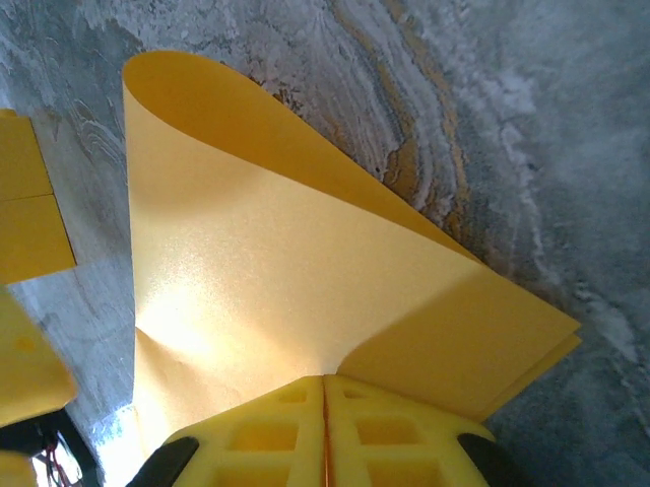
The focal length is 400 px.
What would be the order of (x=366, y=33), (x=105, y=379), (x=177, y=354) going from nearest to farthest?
1. (x=366, y=33)
2. (x=177, y=354)
3. (x=105, y=379)

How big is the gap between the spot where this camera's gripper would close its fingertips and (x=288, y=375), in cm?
1.3

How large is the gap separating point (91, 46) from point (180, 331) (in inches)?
3.84

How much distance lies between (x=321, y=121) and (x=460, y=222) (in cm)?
3.2

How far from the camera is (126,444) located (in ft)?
0.76

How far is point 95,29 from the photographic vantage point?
0.406 feet

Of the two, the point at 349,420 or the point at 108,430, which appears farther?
the point at 108,430

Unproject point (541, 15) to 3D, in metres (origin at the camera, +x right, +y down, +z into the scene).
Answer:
(0.026, -0.028, 0.048)

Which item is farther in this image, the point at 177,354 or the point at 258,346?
the point at 177,354

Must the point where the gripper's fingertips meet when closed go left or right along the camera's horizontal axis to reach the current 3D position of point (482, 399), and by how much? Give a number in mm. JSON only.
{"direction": "right", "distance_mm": 25}

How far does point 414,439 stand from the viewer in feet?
0.23

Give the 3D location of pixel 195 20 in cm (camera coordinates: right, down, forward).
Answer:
(-3.0, -5.2, 9.1)

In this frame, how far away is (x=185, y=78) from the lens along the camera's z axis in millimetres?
84

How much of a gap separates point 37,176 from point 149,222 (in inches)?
4.92

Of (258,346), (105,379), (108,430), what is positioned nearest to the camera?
(258,346)

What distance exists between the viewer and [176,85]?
84 mm

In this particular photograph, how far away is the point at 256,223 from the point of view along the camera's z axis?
84 millimetres

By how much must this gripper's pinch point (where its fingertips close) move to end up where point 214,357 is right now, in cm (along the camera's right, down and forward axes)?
(-3.6, 0.0, 2.9)

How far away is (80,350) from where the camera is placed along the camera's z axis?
246 millimetres

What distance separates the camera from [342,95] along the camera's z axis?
2.75 inches

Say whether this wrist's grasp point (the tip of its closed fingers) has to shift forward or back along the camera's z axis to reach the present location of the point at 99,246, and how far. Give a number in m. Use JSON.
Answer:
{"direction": "forward", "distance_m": 0.080}

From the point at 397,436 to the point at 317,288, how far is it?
31 millimetres

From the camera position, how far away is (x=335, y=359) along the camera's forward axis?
8.6 centimetres

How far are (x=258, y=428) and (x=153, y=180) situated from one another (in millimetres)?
63

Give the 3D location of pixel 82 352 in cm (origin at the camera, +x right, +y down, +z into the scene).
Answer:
(-15.2, 6.8, 24.5)

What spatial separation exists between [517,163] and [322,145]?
3.5 cm

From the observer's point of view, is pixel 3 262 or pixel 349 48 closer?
pixel 349 48
